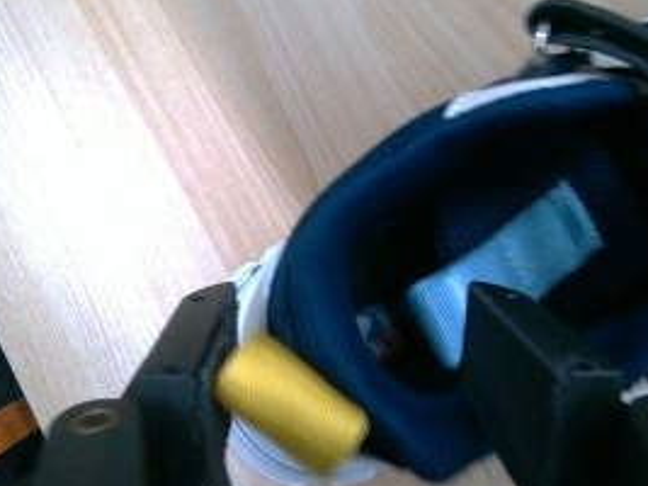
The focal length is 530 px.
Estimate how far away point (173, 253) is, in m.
0.19
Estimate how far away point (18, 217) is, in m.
0.19
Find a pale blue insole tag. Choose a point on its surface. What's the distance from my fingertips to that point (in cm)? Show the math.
Where the fingertips would meet: pixel (349, 314), depth ≈ 11.2 cm
Pale blue insole tag: pixel (544, 241), depth ≈ 13.8 cm
Forward = object depth - fingertip depth = 13.8 - 11.2 = 2.6 cm
Right of the fingertips ≈ 5.4 cm
Down from the fingertips ≈ -1.8 cm
Distance = √(forward² + right² + down²) = √(2.6² + 5.4² + (-1.8)²) = 6.3 cm
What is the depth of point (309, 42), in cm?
20.1
